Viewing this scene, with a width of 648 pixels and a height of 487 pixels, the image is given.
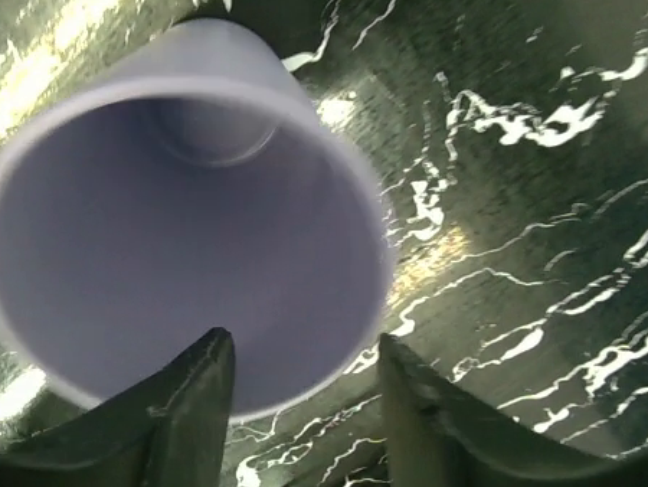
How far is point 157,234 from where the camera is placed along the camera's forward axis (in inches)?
7.36

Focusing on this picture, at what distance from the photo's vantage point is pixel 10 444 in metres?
0.319

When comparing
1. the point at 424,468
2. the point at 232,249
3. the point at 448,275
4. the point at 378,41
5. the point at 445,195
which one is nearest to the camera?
the point at 424,468

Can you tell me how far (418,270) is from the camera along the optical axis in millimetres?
278

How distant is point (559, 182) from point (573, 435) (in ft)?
0.610

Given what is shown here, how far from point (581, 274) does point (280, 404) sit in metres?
0.210

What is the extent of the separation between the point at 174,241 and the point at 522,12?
15.7 cm

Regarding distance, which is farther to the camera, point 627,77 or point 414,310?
point 414,310

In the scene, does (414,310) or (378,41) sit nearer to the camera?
(378,41)

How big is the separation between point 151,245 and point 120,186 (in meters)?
0.023

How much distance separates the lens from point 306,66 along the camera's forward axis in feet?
0.732

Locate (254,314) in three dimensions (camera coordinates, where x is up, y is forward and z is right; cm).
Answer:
(-2.1, 16.4, -2.0)

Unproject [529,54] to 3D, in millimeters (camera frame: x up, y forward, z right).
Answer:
(76, 228, 82)

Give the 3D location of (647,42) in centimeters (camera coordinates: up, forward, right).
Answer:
(8.1, 22.9, 13.0)

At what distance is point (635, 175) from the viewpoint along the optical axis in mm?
260

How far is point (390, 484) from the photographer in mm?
106

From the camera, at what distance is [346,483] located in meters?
0.361

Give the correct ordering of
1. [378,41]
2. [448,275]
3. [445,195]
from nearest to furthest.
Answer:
[378,41]
[445,195]
[448,275]

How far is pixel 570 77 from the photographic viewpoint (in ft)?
0.767

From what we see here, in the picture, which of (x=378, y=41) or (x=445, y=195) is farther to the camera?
(x=445, y=195)

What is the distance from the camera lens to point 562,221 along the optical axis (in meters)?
0.269

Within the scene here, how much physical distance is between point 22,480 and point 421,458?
0.184 ft

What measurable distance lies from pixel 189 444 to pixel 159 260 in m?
0.108
